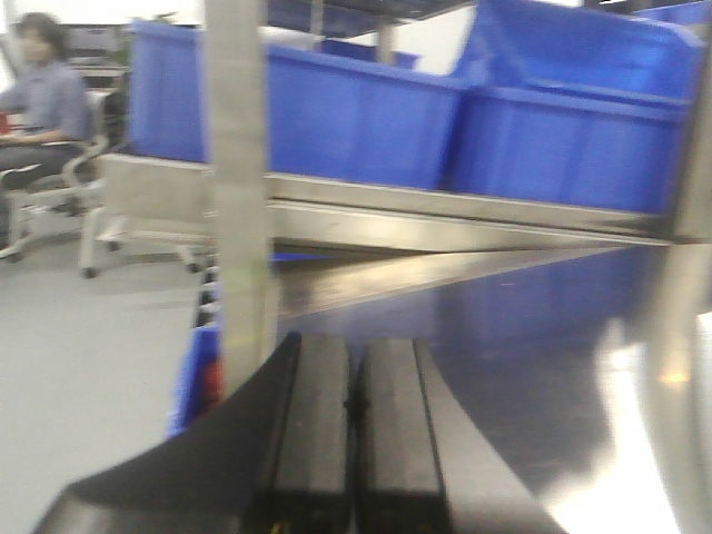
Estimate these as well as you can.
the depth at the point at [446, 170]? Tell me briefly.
Along the camera's viewing axis, the point at [446, 170] is 87.7 cm out.
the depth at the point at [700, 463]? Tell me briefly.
Along the camera's viewing axis, the point at [700, 463] is 31.2 cm out.
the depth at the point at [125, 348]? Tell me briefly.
Along the camera's viewing axis, the point at [125, 348] is 188.4 cm out.
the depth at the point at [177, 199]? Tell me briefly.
Along the camera's viewing axis, the point at [177, 199] is 66.0 cm out.
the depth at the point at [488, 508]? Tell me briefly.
Along the camera's viewing axis, the point at [488, 508] is 6.5 cm out.
